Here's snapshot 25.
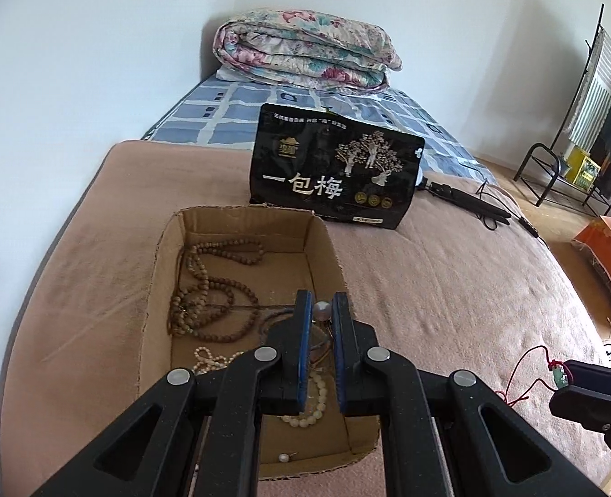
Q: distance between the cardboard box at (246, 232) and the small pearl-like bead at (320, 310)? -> approx. 205 millimeters
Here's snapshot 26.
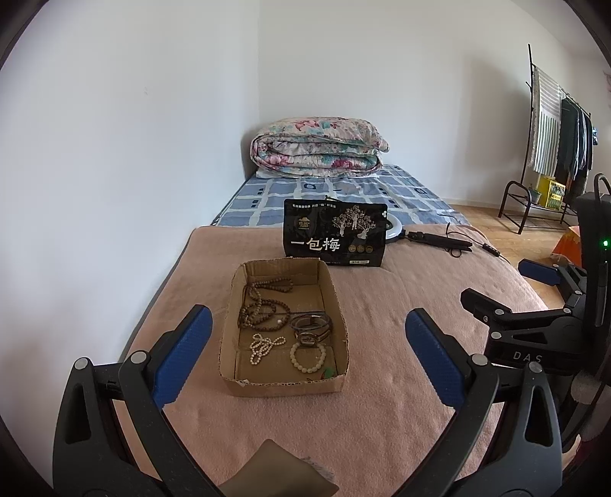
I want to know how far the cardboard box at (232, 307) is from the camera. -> approx. 370 millimeters
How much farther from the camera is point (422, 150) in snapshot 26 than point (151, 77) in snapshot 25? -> 1098 millimeters
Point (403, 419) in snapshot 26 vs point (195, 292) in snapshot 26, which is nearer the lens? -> point (403, 419) in snapshot 26
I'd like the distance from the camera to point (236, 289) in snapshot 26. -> approx. 408 millimeters
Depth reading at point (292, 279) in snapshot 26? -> approx. 480 millimeters
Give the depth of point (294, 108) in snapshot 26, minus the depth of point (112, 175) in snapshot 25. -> 1082 millimeters
